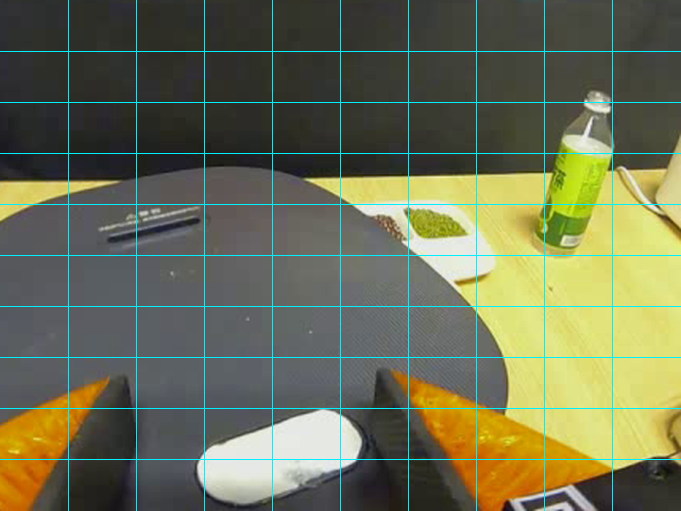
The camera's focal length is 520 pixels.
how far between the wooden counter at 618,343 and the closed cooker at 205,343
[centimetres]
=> 44.5 cm
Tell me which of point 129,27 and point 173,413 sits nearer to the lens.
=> point 173,413
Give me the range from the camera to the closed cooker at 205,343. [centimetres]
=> 18.3 cm
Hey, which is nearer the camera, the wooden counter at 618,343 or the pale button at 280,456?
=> the pale button
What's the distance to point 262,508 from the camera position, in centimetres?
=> 13.1 cm
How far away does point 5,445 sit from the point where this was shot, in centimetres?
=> 9.7 cm
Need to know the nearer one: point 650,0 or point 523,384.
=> point 523,384
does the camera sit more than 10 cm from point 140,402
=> yes
